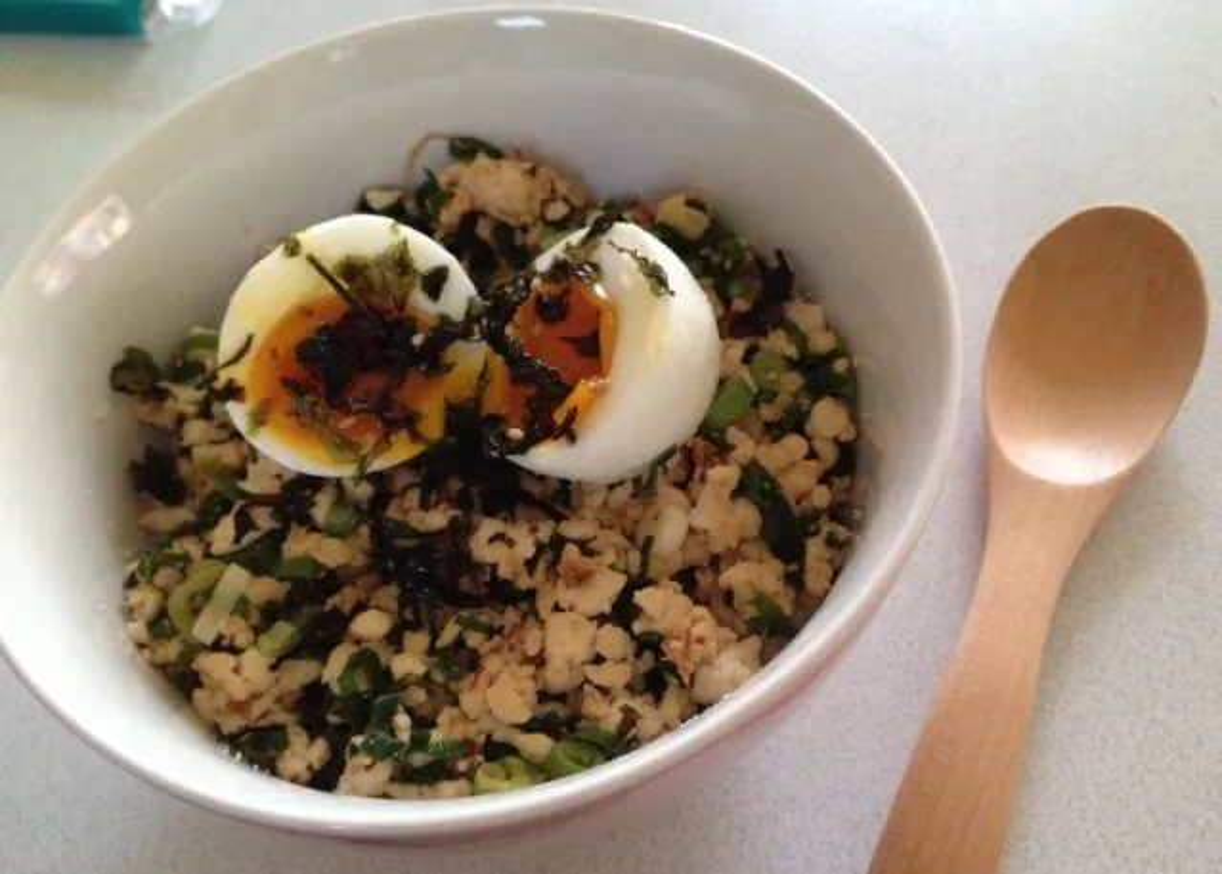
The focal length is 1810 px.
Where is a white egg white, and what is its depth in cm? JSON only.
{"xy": [639, 366], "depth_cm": 29.3}
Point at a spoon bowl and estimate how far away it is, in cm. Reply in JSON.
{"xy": [1094, 347], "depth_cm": 31.8}
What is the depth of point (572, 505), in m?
0.311
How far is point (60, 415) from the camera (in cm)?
30.5
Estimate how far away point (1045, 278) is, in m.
0.324
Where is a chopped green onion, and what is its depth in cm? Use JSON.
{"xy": [773, 513], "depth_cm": 30.3}
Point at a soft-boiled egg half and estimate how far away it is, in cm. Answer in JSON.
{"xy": [358, 349], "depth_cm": 30.4}
